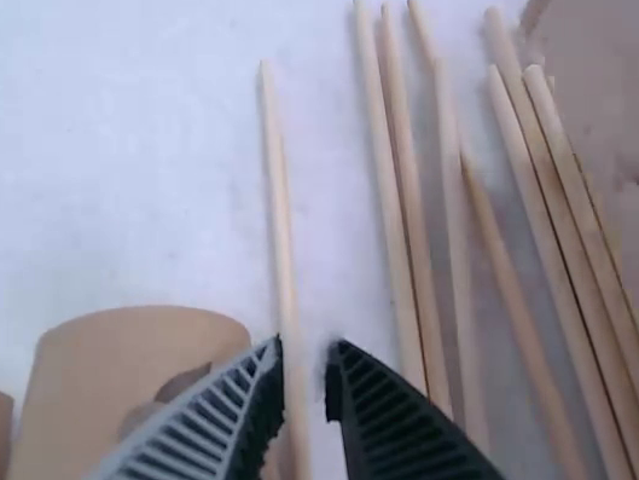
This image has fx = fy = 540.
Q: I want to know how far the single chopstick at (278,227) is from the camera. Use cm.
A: It's 17.7 cm away.
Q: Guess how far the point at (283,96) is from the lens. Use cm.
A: I'd estimate 19.6 cm.
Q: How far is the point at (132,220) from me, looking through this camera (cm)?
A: I'd estimate 18.9 cm.
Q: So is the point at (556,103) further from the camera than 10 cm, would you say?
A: yes
